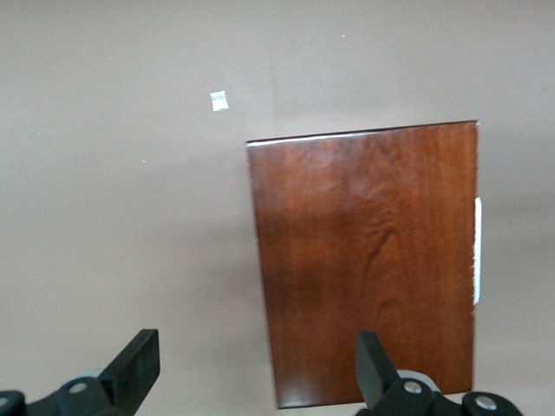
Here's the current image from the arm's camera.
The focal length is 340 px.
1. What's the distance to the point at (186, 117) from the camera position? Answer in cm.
56.4cm
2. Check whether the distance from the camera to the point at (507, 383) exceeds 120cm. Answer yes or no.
no
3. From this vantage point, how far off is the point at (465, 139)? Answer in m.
0.367m
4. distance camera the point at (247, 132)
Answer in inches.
22.4in
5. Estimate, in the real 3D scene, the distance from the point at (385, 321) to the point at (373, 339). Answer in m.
0.299m
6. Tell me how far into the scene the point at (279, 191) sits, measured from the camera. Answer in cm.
37.7cm
